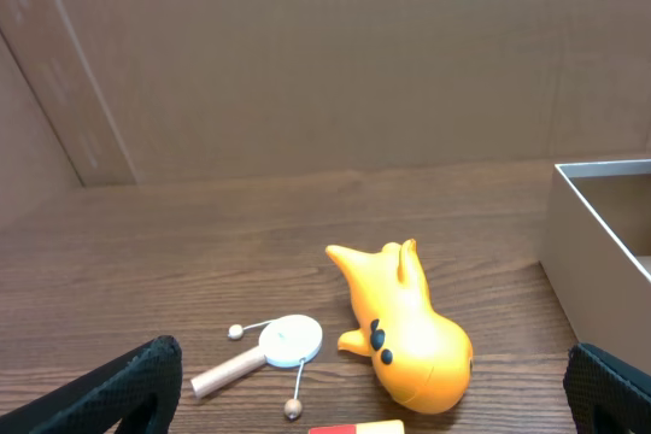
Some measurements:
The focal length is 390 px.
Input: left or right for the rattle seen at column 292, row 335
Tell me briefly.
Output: The rattle seen at column 292, row 335? left.
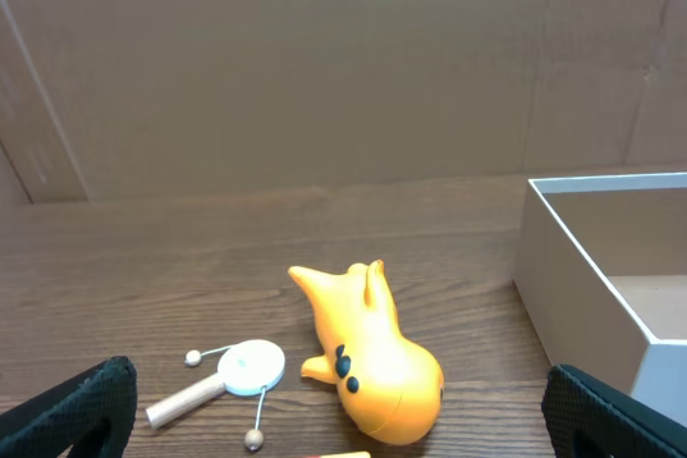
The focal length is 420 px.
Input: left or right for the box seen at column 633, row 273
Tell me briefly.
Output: The box? right.
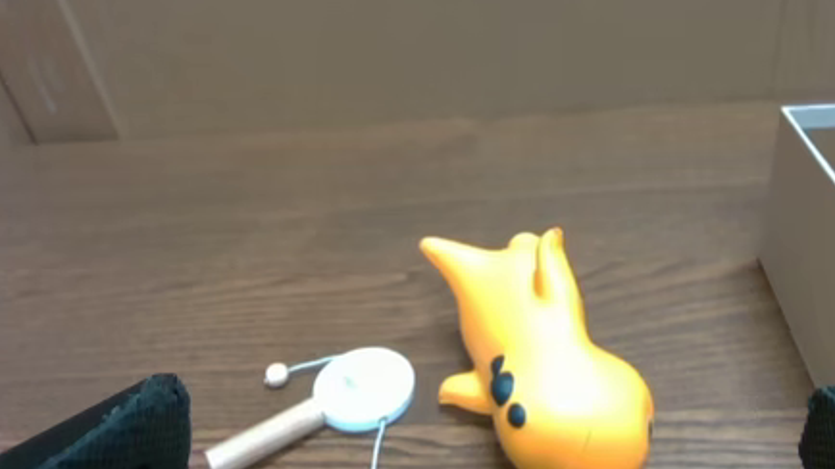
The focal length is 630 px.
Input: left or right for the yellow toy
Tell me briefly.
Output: The yellow toy? right.
